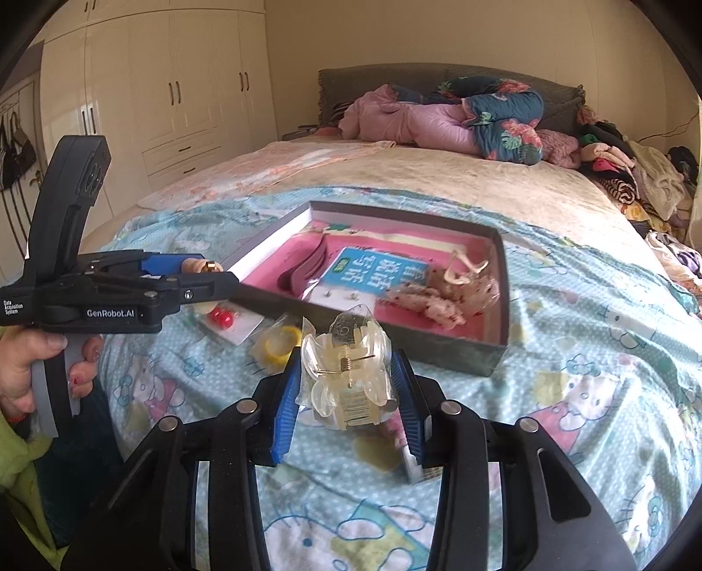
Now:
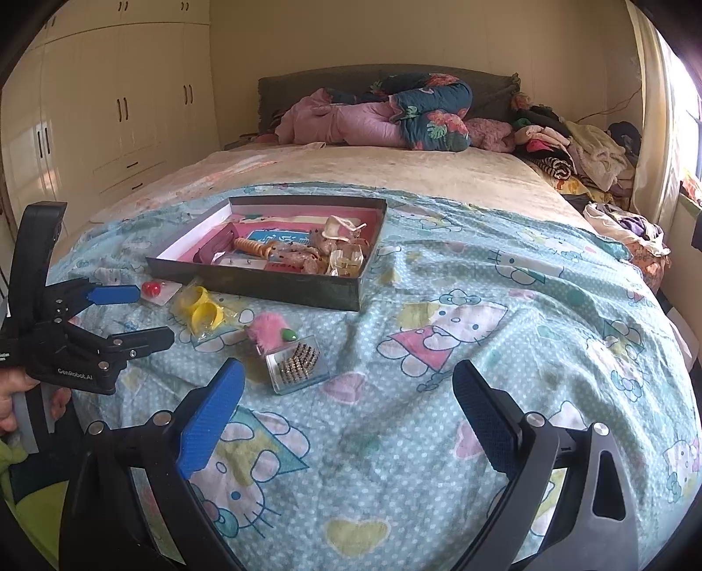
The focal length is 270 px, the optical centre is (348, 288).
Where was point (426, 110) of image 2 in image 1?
[499, 118]
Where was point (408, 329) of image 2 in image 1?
[545, 406]
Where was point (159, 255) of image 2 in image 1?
[228, 270]
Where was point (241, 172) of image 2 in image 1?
[310, 167]
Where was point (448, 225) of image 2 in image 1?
[554, 265]
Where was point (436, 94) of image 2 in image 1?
[510, 101]
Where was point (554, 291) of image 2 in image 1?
[650, 357]
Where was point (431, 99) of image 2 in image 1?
[505, 106]
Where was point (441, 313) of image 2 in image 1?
[570, 385]
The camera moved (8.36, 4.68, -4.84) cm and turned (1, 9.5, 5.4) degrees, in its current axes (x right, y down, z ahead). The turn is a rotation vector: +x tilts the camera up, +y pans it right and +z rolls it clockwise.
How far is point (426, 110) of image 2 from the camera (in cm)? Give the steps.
Same point in image 1: (499, 118)
Lens distortion: too large to triangulate
Estimated depth ≈ 106.4 cm
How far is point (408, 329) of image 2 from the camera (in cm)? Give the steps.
Same point in image 1: (545, 406)
Lens distortion: too large to triangulate
Estimated depth ≈ 22.7 cm
